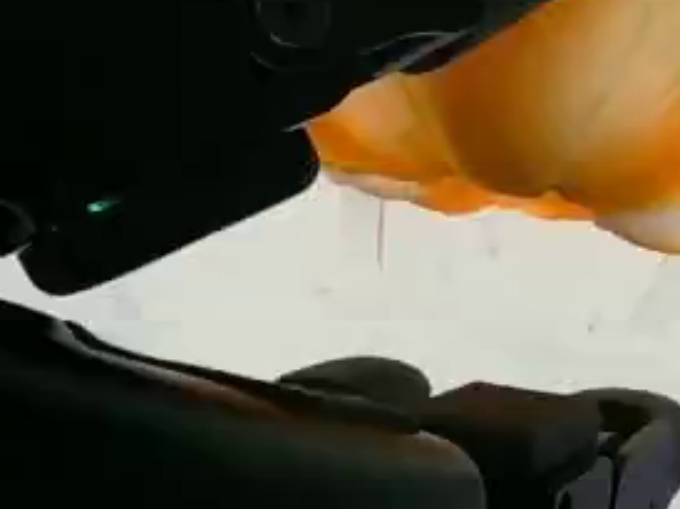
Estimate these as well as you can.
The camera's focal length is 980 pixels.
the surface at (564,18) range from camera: 14.1 cm
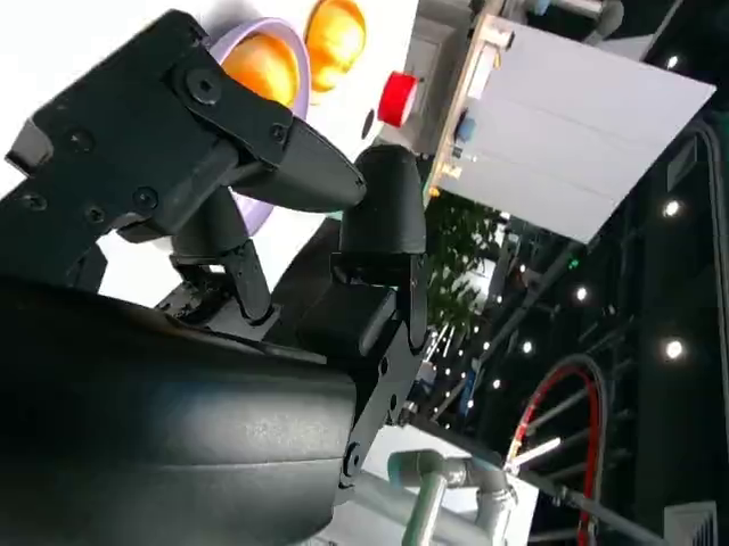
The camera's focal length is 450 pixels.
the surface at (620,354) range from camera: 350.2 cm
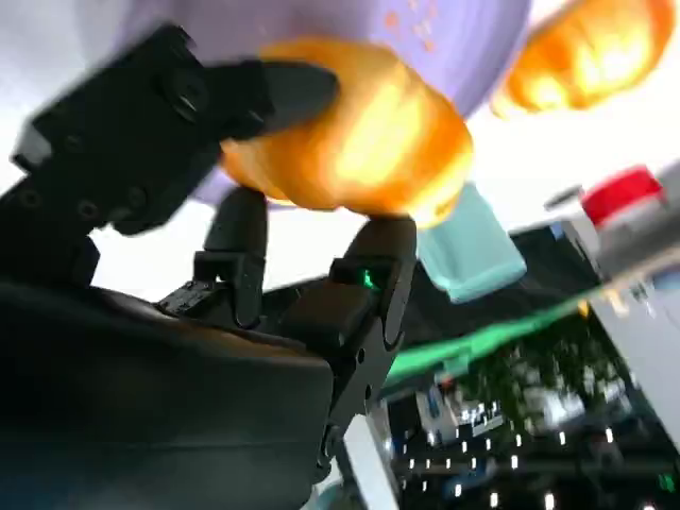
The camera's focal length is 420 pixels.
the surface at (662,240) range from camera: 170.5 cm
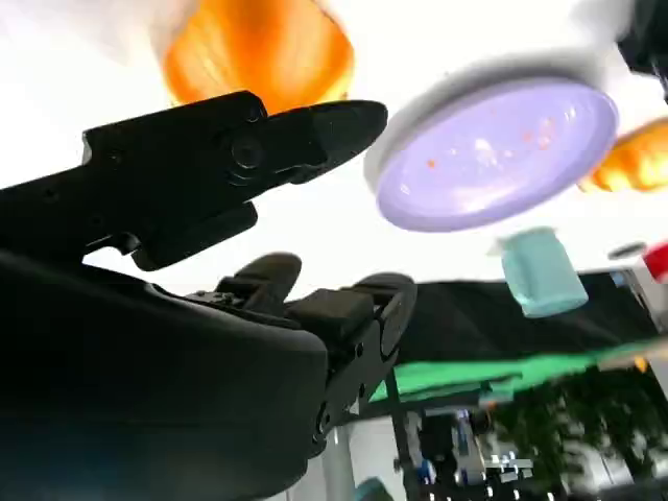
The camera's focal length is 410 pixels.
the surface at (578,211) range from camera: 50.0 cm
